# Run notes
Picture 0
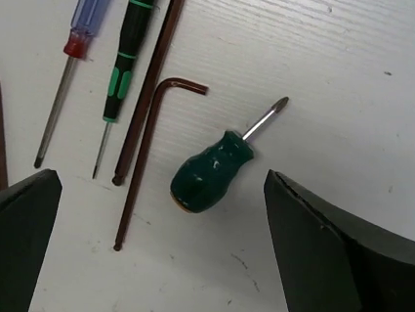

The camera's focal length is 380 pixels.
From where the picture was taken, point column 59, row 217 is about 12.1 inches away.
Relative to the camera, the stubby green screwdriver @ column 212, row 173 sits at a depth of 9.6 inches.
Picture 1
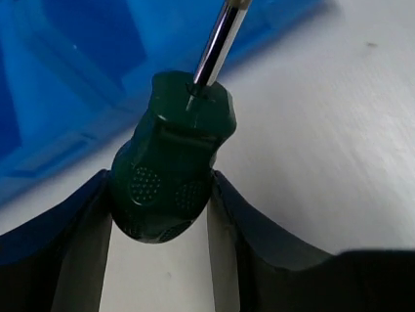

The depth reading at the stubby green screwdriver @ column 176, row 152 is 4.5 inches.
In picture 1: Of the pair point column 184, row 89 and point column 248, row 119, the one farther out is point column 248, row 119.
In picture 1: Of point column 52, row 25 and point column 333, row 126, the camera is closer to point column 52, row 25.
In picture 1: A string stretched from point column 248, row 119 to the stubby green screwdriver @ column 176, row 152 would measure 6.1 inches.
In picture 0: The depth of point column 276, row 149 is 10.2 inches.
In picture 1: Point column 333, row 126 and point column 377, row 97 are 1.2 inches apart.
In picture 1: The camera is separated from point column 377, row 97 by 9.1 inches.
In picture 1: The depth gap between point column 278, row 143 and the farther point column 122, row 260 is 1.5 inches.
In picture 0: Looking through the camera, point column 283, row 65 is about 9.6 inches away.
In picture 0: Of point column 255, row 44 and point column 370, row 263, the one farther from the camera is point column 255, row 44.
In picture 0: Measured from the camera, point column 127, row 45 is 9.7 inches away.
